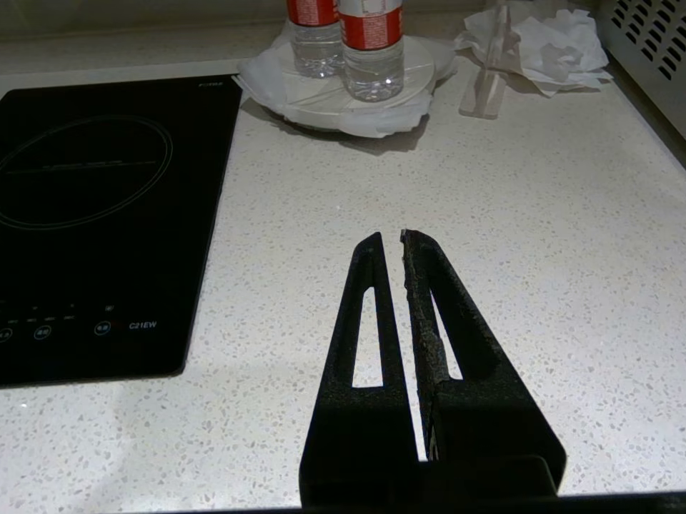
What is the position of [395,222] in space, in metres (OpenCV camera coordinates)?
(0.048, -0.031, 0.419)

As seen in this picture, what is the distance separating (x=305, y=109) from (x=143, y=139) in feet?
0.617

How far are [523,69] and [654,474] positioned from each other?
0.437 m

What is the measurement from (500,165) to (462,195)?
6.2 cm

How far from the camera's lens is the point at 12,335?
36.2 cm

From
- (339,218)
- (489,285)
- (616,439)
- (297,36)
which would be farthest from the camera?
(297,36)

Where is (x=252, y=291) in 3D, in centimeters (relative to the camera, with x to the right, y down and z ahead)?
(-7.4, 2.9, 38.0)

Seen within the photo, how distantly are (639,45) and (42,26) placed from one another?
2.438 feet

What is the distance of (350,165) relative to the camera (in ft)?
1.563

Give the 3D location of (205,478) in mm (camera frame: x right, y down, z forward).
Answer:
(-86, 139, 288)

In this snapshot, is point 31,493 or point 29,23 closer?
point 31,493

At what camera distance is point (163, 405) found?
32.1 cm

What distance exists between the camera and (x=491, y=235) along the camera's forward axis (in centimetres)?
40.2

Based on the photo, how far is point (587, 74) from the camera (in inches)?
21.17

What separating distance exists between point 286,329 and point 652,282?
0.971 feet

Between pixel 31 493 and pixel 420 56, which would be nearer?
pixel 31 493

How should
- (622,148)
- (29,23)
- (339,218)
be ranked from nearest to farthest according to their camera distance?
(339,218) → (622,148) → (29,23)

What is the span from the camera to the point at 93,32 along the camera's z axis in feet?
2.070

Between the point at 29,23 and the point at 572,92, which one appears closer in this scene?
the point at 572,92

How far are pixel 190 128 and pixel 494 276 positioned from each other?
37.8 cm

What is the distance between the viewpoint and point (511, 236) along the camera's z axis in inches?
15.72

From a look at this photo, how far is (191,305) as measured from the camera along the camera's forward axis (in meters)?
0.370

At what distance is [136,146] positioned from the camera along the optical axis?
20.29 inches
